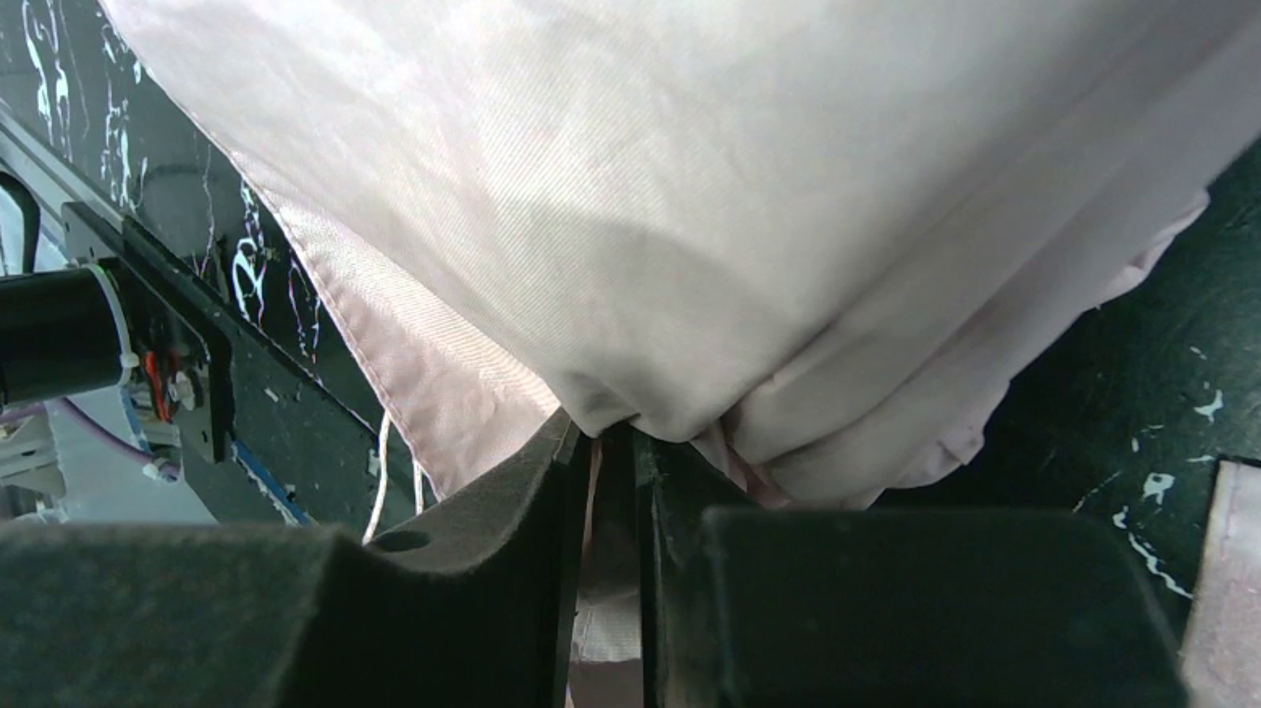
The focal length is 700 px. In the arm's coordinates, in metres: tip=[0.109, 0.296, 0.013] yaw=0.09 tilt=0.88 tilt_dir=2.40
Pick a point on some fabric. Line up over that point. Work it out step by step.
Fabric: pixel (1256, 650)
Going straight down, the gripper lands at: (639, 399)
Offset right in the image ≈ 0.108 m
Offset up in the image ≈ -0.012 m
Image right, in the arm's axes = (cos(yaw), sin(yaw)) = (cos(0.09), sin(0.09)) = (0.996, 0.090)
Image up, in the arm's axes = (-sin(yaw), cos(yaw)) = (-0.090, 0.996)
Move = offset right × image right + offset up × image up = 0.108 × (0.996, 0.090) + (-0.012) × (-0.090, 0.996) = (0.109, -0.002) m
Goal = tip + move = (0.109, 0.296) + (0.109, -0.002) = (0.218, 0.294) m
Distance to move = √(0.109² + (-0.002)²) = 0.109 m
Lined up before moving (within 0.02 m)? 0.109 ≥ 0.02, so no
